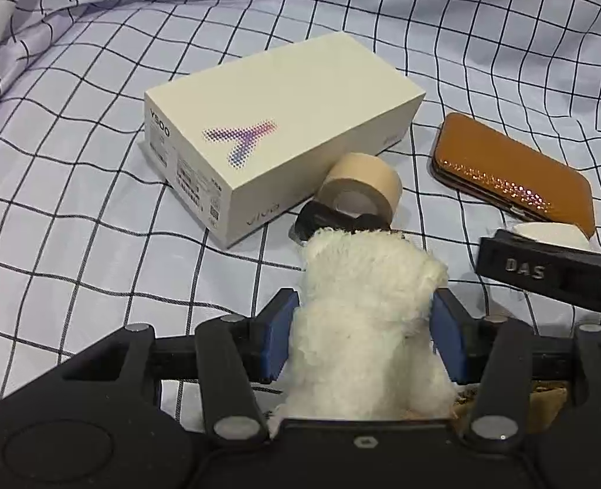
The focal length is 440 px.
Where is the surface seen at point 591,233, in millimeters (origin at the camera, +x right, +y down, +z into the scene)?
(234, -4, 298)

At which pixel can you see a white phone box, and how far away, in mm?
[276, 131], 240 mm

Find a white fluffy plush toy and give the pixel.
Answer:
(364,319)

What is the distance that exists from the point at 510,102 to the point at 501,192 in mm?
173

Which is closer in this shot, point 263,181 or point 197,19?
point 263,181

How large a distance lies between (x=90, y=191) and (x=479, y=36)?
0.417m

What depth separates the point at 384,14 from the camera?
16.70 inches

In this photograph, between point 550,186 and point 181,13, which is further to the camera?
point 181,13

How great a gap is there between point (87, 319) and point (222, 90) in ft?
0.505

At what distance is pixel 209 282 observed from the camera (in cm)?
23.7

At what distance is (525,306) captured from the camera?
25.7 cm

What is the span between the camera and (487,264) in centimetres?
20.2

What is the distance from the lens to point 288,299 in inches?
5.66

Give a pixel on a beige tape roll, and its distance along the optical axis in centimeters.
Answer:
(361,190), 24.9 centimeters

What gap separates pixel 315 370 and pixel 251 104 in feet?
0.562

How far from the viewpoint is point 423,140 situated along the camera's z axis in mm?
349

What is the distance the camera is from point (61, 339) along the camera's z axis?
0.207m

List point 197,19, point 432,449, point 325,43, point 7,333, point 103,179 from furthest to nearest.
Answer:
1. point 197,19
2. point 325,43
3. point 103,179
4. point 7,333
5. point 432,449

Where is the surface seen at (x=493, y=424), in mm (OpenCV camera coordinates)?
(29, 29, 59)

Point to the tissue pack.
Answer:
(546, 234)

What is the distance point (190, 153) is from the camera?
226 mm
